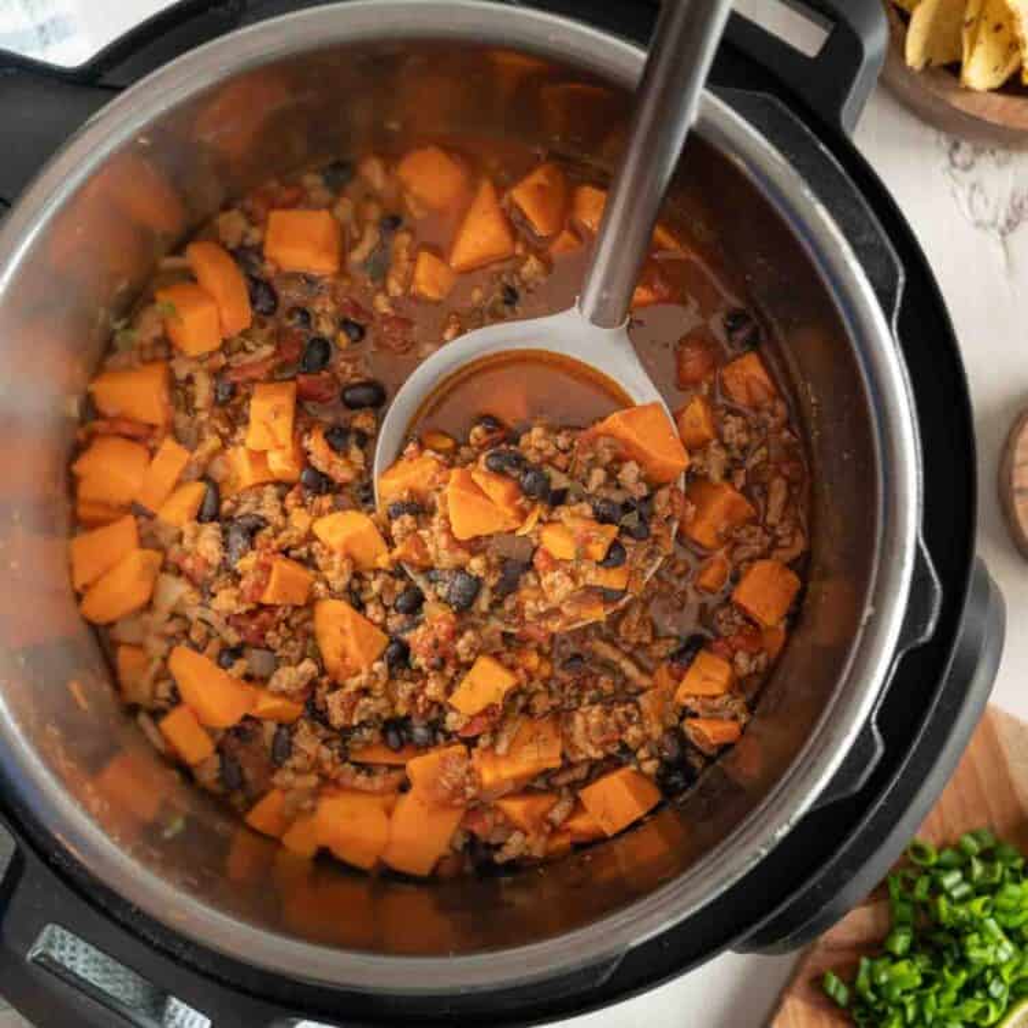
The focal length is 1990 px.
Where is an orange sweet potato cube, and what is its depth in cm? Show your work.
Position in the image: (647, 440)
Endpoints: (614, 413), (684, 469)
Apparent size = sqrt((684 - 614)^2 + (469 - 413)^2) = 90 px
Real size ≈ 2.3 cm
Distance = focal length * real size / apparent size = 1990 * 2.3 / 90 = 50.9 cm
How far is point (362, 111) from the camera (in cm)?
51.8
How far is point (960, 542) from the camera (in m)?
0.478
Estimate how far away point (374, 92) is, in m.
0.509
